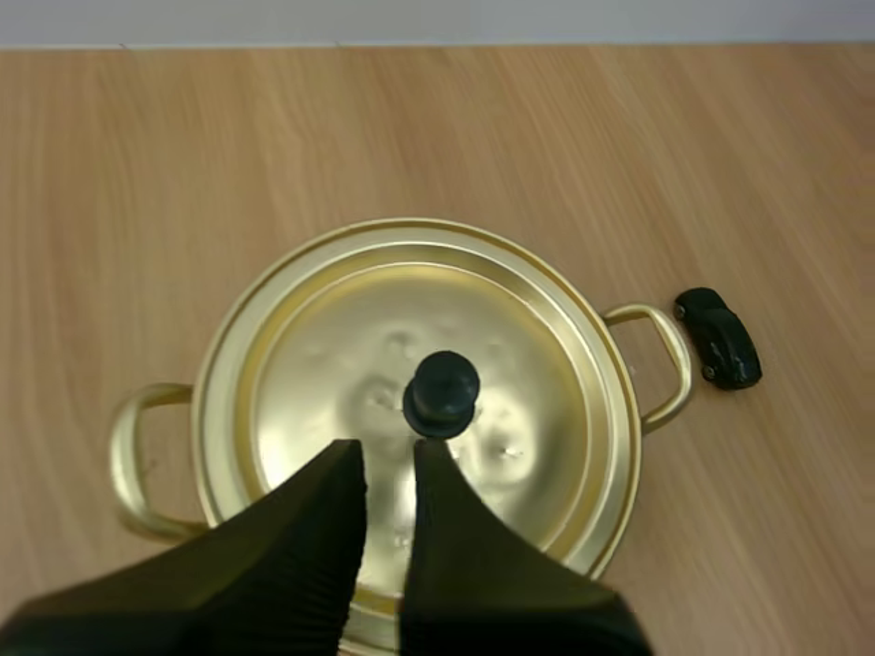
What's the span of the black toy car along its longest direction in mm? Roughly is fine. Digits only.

66

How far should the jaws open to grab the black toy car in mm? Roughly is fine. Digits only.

30

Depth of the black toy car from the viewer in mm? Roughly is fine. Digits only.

306

